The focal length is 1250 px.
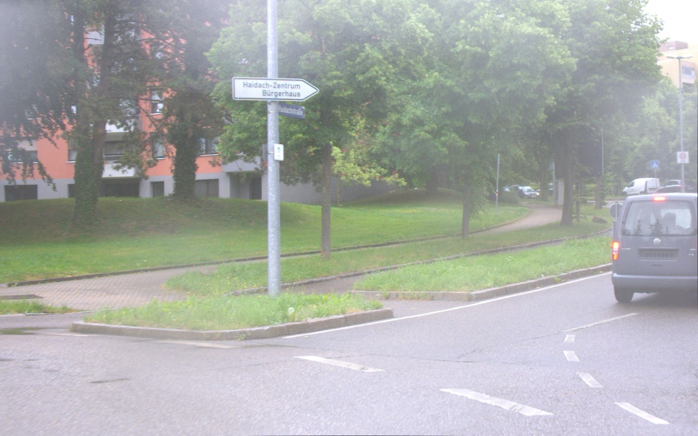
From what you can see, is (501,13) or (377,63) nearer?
(377,63)

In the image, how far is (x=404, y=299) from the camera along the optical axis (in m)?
22.9

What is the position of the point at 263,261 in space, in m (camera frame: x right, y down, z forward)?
(-2.36, 1.36, 35.34)

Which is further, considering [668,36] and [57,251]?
[668,36]

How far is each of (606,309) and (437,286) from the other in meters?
3.61

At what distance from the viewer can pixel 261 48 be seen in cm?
3234

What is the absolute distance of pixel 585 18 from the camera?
46568 millimetres

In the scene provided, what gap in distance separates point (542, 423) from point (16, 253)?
2834cm

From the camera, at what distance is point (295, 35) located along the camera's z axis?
96.8 ft

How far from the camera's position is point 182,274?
96.4 ft

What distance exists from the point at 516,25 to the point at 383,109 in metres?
6.58

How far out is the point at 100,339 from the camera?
54.5ft

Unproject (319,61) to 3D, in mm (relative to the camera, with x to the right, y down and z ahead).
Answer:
(-711, -3977, 32744)

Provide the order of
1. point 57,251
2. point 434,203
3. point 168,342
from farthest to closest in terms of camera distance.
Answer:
point 434,203 → point 57,251 → point 168,342

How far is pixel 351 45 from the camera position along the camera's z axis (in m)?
31.8

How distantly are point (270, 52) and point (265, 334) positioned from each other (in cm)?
1773

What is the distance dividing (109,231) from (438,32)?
16.0 meters

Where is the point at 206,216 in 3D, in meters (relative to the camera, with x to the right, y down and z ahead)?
(-5.34, 0.10, 47.34)

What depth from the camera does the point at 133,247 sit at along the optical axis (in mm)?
37405

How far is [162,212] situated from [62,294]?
2003 cm

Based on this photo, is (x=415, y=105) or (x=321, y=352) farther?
(x=415, y=105)

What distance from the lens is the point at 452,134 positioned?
39.5m

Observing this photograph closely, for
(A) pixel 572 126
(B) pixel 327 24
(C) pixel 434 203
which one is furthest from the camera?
(C) pixel 434 203
